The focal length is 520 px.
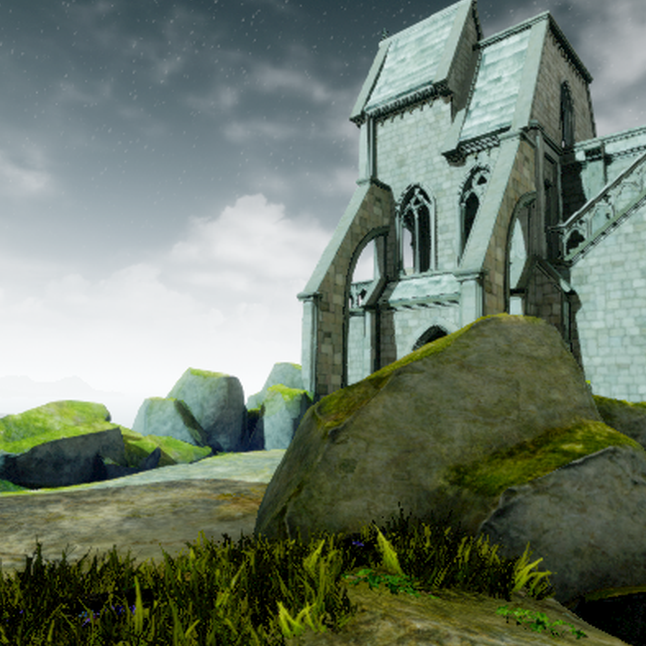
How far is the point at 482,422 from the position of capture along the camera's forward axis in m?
7.27

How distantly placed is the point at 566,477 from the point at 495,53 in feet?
77.2

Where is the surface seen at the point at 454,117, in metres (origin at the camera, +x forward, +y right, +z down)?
(23.14, 5.94, -9.21)

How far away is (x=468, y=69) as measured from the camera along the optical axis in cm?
2447

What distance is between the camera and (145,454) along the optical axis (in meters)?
13.8

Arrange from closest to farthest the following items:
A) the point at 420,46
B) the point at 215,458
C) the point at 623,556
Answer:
the point at 623,556 < the point at 215,458 < the point at 420,46

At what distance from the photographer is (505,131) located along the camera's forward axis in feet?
68.2

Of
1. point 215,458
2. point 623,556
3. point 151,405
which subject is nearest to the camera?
point 623,556

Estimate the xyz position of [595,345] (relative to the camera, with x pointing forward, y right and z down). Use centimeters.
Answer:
(1860, 987, 78)

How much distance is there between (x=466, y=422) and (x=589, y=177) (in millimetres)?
18520

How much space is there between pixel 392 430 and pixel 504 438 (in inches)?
60.5

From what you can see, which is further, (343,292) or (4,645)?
(343,292)

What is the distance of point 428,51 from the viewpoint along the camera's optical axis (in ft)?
82.9

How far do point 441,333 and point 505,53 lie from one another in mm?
13704

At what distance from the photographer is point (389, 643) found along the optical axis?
2.75 m

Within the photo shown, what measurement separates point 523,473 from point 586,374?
14.4 meters

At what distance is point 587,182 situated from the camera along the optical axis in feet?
70.7

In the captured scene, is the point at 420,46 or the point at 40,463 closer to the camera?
the point at 40,463

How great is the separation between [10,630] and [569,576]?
17.2 feet

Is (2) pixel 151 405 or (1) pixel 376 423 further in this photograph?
(2) pixel 151 405

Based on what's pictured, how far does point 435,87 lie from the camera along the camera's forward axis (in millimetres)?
23066

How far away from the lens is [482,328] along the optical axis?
835 cm

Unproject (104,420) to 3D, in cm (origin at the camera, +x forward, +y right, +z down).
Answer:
(1386, -566, 252)
